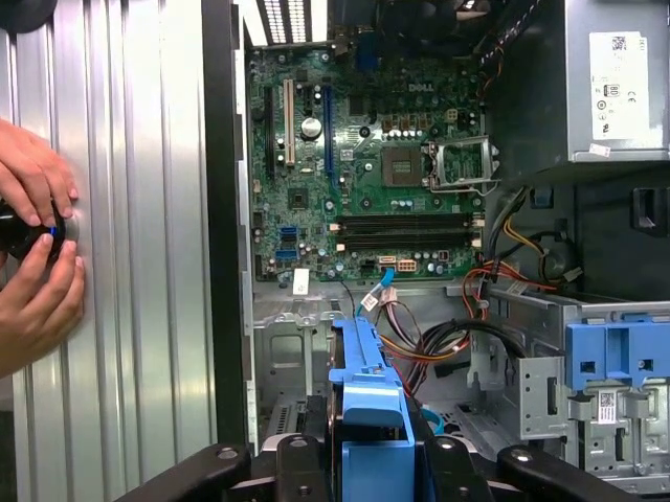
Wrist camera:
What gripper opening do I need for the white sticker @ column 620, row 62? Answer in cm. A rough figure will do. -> My estimate is 4 cm.
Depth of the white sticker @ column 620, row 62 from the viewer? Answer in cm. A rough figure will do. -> 30 cm or so.
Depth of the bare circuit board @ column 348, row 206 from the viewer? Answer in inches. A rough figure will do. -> 17 in.
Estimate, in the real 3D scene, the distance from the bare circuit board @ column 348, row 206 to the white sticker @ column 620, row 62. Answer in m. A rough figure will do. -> approx 0.25 m
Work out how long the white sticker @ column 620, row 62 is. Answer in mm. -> I'd say 77 mm.
